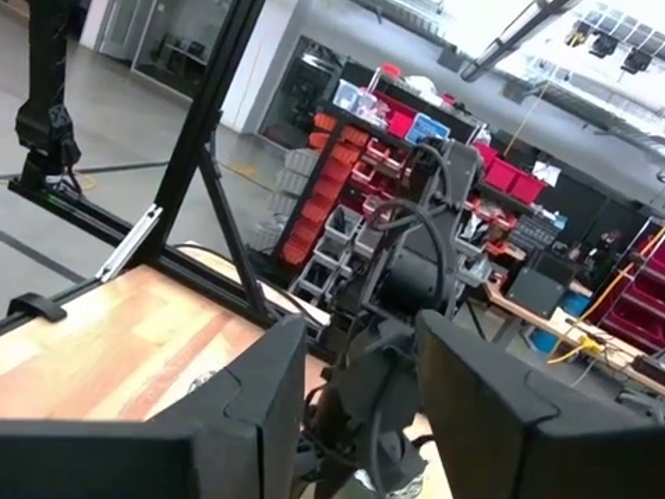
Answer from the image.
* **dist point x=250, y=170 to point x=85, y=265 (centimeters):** 262
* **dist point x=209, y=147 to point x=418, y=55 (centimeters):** 502
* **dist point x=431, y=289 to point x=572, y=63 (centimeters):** 527
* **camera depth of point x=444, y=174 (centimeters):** 48
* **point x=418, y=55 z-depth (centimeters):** 516
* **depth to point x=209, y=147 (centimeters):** 74
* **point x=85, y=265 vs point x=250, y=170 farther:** point x=250, y=170
